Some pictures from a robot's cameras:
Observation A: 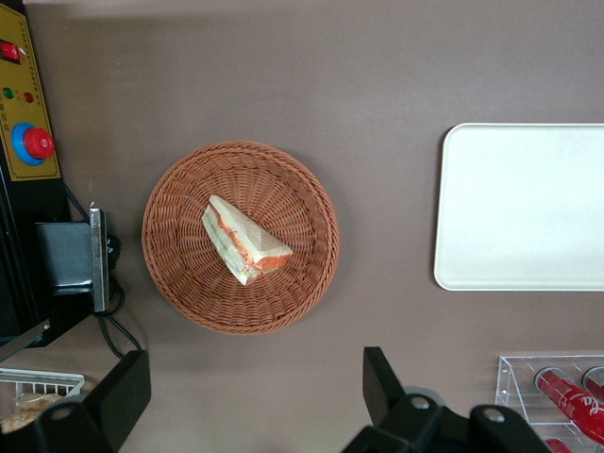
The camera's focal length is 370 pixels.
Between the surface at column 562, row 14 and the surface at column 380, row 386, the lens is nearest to the surface at column 380, row 386.
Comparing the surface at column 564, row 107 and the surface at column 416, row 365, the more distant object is the surface at column 416, row 365.
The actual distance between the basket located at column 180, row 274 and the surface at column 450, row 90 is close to twenty inches.
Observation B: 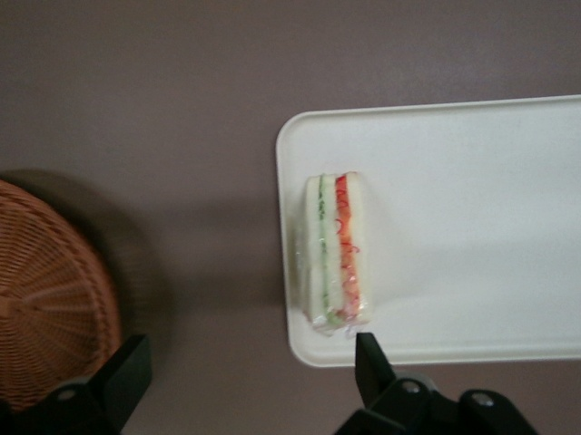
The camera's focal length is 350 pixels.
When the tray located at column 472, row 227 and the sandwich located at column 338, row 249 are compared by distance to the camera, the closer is the sandwich.
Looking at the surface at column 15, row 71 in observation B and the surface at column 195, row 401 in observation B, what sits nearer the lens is the surface at column 15, row 71 in observation B.
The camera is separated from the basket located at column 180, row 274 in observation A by twenty-three inches.
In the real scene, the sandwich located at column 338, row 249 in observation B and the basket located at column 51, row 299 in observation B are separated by twelve inches, point to point.
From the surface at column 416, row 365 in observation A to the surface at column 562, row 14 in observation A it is twenty-three inches.
